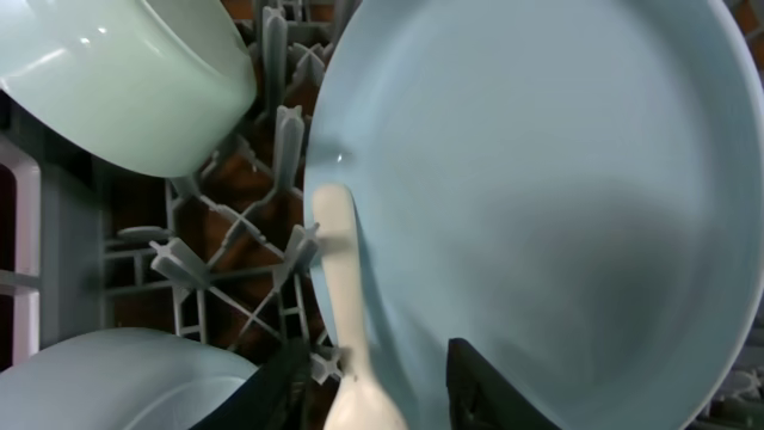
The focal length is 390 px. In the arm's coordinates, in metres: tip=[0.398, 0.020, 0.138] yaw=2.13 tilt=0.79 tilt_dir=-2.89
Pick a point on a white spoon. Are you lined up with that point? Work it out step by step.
White spoon: at (340, 298)
Where the gripper would land if it went straight down: (329, 349)
Gap right in the image ≈ 0.005 m
Gap up in the image ≈ 0.022 m
Image right, in the arm's axes = (cos(yaw), sin(yaw)) = (cos(2.13), sin(2.13)) = (-0.531, 0.848)
Image up, in the arm's axes = (-sin(yaw), cos(yaw)) = (-0.848, -0.531)
Move = gap right · image right + gap up · image up = 0.005 · (-0.531, 0.848) + 0.022 · (-0.848, -0.531) = (-0.021, -0.007) m
Goal = tip + move = (0.398, 0.020) + (-0.021, -0.007) = (0.377, 0.013) m
Length of the move = √((-0.021)² + (-0.007)²) = 0.022 m
Lined up (within 0.02 m)? 0.022 ≥ 0.02, so no
